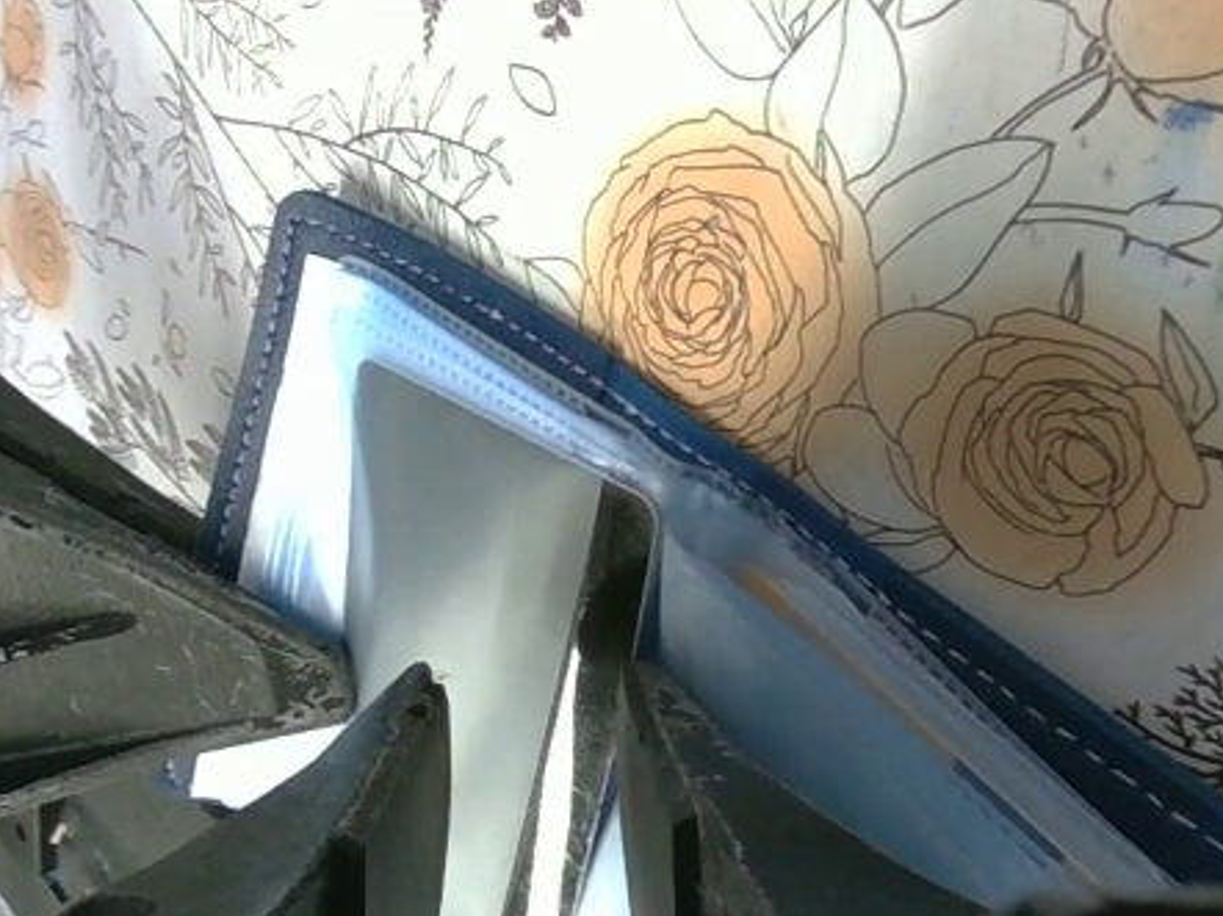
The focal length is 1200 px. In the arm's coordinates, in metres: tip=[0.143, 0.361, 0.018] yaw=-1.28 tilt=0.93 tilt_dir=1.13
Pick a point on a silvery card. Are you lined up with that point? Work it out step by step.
Silvery card: pixel (504, 588)
Going straight down, the gripper lands at: (560, 680)
Gap right in the image ≈ -0.009 m
Gap up in the image ≈ 0.010 m
Image right, in the arm's axes = (cos(yaw), sin(yaw)) = (cos(-1.28), sin(-1.28)) = (0.287, -0.958)
Image up, in the arm's axes = (-sin(yaw), cos(yaw)) = (0.958, 0.287)
Move = gap right × image right + gap up × image up = -0.009 × (0.287, -0.958) + 0.010 × (0.958, 0.287) = (0.007, 0.011) m
Target = tip + move = (0.143, 0.361) + (0.007, 0.011) = (0.150, 0.372) m
Distance to move = √(0.007² + 0.011²) = 0.013 m
Lined up (within 0.02 m)? 0.013 < 0.02, so yes
